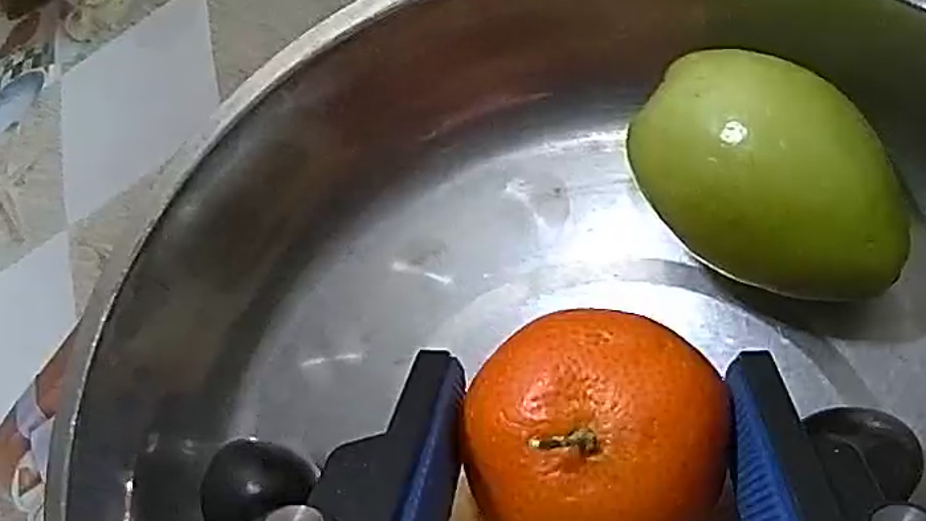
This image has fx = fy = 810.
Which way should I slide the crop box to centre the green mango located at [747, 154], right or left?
Right.

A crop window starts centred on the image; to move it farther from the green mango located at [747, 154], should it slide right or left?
Left.

